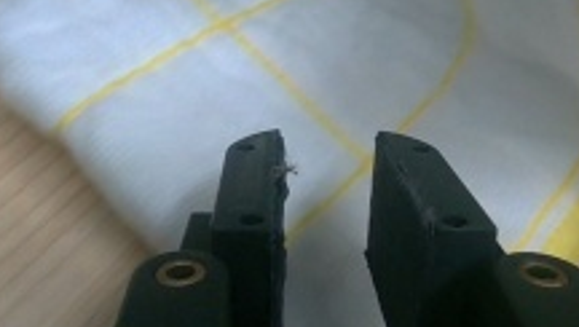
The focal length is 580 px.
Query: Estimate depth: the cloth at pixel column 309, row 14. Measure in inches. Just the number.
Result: 6.1
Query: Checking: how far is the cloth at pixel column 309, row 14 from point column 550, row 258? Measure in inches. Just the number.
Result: 4.0
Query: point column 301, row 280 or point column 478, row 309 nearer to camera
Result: point column 478, row 309
